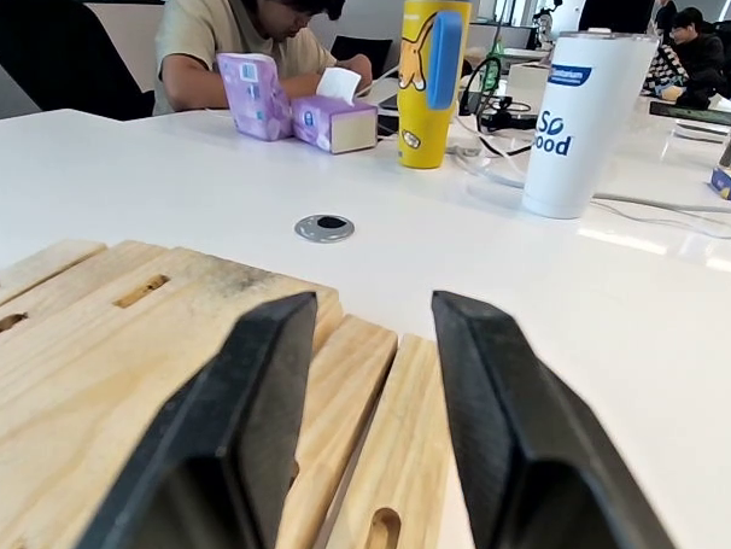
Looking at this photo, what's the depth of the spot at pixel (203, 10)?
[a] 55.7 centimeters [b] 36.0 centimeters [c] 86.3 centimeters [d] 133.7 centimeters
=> [c]
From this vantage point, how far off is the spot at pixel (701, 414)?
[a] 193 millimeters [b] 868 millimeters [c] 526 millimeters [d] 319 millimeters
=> [a]
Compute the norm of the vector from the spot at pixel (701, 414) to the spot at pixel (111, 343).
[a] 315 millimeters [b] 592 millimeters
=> [a]
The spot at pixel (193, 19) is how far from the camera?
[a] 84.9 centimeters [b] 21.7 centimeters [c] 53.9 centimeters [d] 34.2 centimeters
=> [a]
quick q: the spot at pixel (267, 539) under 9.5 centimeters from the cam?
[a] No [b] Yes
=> [b]
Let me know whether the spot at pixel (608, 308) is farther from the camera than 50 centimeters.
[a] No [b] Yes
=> [a]
